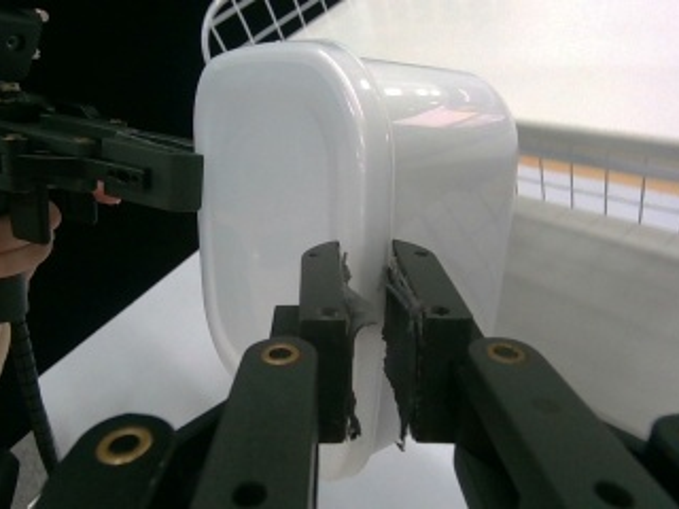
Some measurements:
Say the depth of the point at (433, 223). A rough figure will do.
0.14 m
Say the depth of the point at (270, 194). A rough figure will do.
0.17 m
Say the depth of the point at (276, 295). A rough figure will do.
0.17 m
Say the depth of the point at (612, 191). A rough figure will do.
0.38 m
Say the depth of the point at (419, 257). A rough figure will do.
0.10 m
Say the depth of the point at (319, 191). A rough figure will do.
0.14 m
